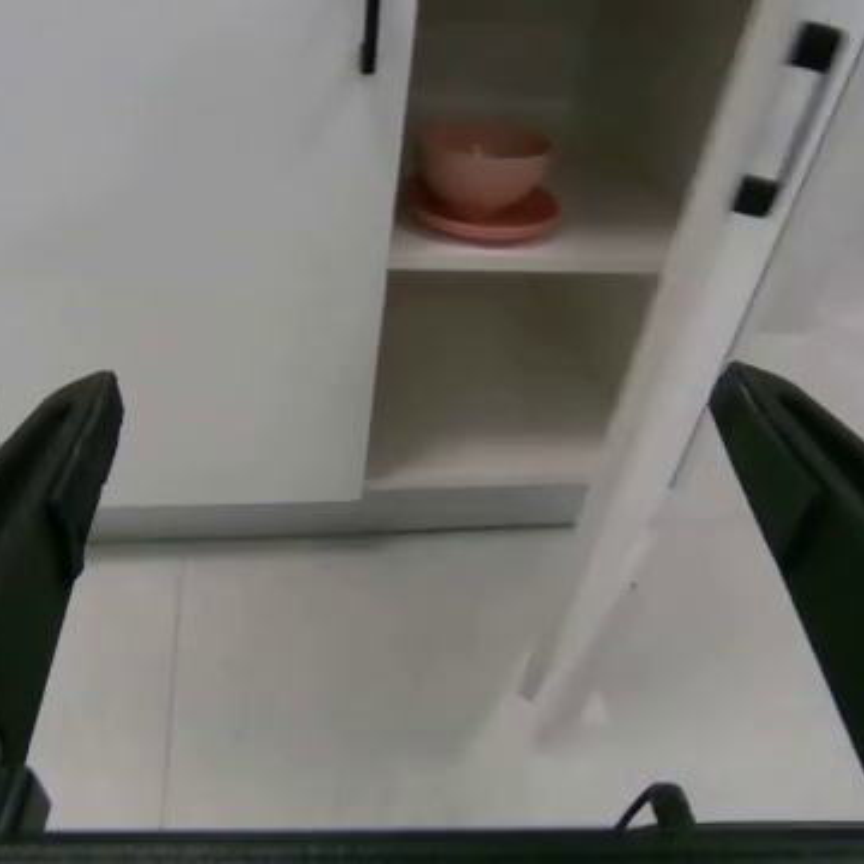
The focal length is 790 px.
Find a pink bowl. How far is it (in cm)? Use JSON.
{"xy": [474, 164], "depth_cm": 79.1}
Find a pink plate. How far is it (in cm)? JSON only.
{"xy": [531, 214], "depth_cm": 83.6}
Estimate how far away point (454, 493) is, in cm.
101.7
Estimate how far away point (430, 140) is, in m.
0.808
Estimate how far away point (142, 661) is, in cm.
86.4
